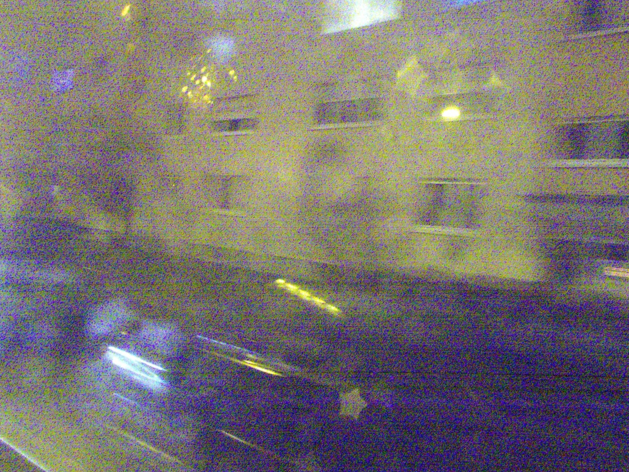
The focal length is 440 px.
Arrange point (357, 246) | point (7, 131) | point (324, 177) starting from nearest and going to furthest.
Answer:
point (357, 246) → point (324, 177) → point (7, 131)

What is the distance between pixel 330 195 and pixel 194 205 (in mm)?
6280

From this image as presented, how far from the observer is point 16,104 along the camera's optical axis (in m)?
25.3

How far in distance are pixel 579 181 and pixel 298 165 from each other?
25.9 ft

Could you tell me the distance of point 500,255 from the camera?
10.2 meters

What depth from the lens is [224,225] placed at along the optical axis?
634 inches

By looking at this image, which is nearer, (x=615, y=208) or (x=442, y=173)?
(x=615, y=208)

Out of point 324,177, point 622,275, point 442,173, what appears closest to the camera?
point 622,275

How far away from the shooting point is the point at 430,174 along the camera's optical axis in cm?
1142

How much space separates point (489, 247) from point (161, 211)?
44.1ft

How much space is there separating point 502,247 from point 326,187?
5569mm

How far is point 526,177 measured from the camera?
9988 mm

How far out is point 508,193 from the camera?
10.2 m

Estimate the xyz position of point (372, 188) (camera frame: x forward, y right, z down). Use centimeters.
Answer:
(1248, 164, -126)

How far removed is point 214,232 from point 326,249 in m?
5.14

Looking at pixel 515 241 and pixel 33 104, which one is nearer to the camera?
pixel 515 241

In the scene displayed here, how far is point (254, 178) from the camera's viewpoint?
15.4 m

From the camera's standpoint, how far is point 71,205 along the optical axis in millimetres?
23283

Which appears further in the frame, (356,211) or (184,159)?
(184,159)

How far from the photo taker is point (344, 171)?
515 inches

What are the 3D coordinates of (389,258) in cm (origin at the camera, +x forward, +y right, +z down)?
(1188, 203, 59)

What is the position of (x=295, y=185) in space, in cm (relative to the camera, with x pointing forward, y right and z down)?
(1422, -58, -153)

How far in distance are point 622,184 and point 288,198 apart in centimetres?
898
